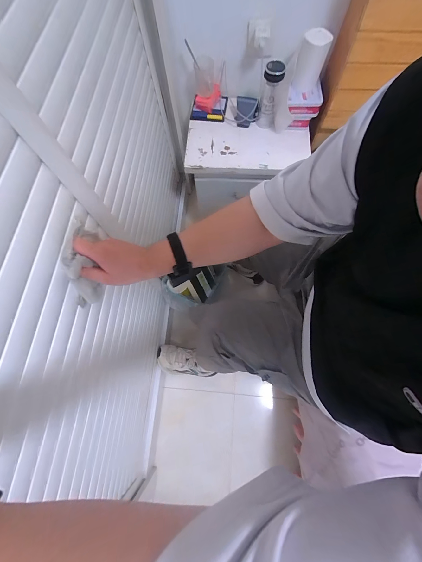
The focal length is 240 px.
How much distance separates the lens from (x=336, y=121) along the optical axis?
831 mm

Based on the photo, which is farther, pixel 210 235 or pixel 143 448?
pixel 143 448

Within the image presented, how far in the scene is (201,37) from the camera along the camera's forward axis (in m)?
0.734

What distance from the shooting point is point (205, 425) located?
1.009m

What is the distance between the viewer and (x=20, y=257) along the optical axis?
12.39 inches

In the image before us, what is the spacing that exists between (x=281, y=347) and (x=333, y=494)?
1.311ft

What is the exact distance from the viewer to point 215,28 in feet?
2.328

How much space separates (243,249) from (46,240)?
321 mm

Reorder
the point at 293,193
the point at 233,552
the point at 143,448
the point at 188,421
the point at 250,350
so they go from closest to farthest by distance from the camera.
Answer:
the point at 233,552, the point at 293,193, the point at 250,350, the point at 143,448, the point at 188,421

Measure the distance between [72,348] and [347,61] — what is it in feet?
3.338

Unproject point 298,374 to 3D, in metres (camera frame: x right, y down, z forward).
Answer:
(0.193, 0.205, 0.517)

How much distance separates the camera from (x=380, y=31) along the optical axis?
2.052 ft

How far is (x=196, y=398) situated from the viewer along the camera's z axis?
106.1cm

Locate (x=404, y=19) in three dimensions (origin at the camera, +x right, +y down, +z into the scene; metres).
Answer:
(0.503, -0.680, 0.611)

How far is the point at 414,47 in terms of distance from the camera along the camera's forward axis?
26.07 inches

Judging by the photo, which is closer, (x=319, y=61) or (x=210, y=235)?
(x=210, y=235)

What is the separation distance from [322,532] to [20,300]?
381mm

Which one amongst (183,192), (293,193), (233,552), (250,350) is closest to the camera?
(233,552)

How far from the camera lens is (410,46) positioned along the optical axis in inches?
26.04

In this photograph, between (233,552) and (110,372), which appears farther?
(110,372)

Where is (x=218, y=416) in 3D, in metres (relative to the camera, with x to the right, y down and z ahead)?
(0.034, 0.591, 1.025)

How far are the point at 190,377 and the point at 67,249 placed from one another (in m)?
0.889

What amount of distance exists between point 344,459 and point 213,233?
0.654 m
